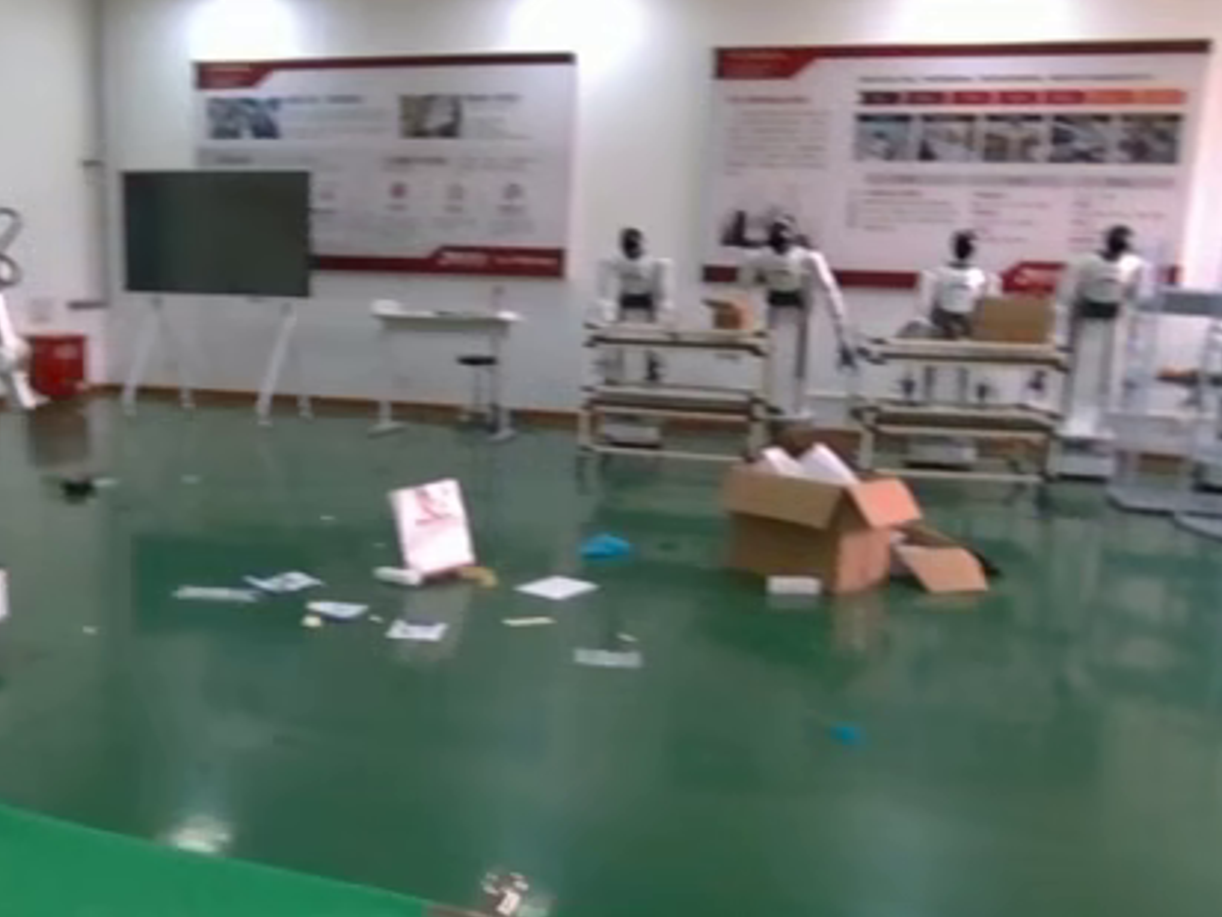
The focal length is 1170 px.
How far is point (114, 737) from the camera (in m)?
2.76
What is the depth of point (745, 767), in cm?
281.7
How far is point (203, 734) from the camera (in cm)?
281.4
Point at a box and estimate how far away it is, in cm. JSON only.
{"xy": [790, 526], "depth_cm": 425.1}
